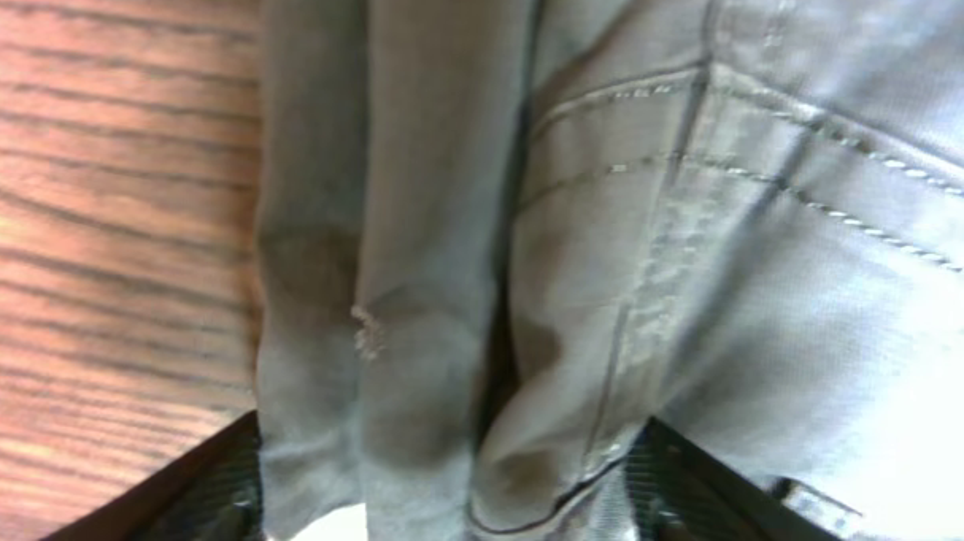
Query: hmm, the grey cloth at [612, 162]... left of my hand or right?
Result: right
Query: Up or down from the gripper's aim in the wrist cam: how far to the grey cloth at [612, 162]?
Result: 5 cm up
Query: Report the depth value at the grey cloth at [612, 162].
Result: 8 cm
